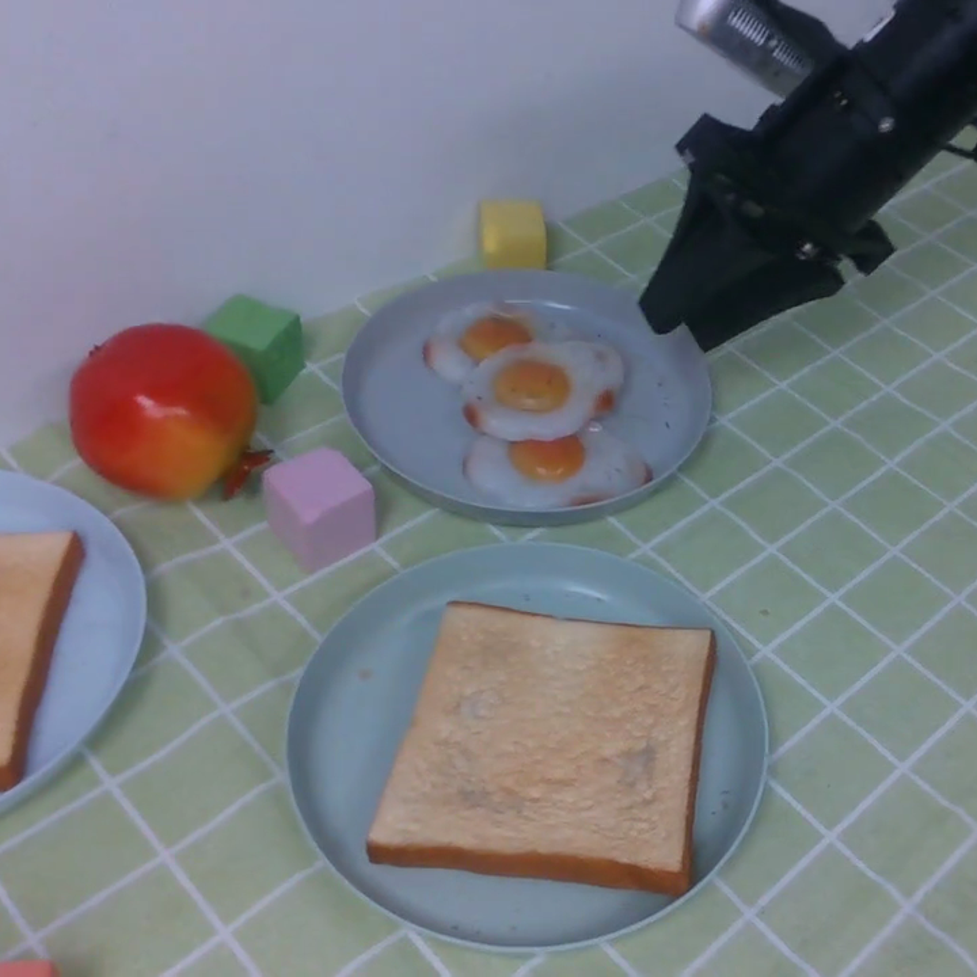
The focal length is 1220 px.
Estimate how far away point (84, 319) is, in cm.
56.6
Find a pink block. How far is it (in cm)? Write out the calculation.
Position in the image: (319, 500)
Edge pixels: (296, 457), (345, 555)
Size in the image = √((345 − 296)² + (555 − 457)²) = 110 px
Actual size ≈ 4.8 cm
Distance from the camera = focal length × actual size / size in the image = 1220 × 4.8 / 110 = 53.2 cm
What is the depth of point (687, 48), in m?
0.749
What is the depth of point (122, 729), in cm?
47.2
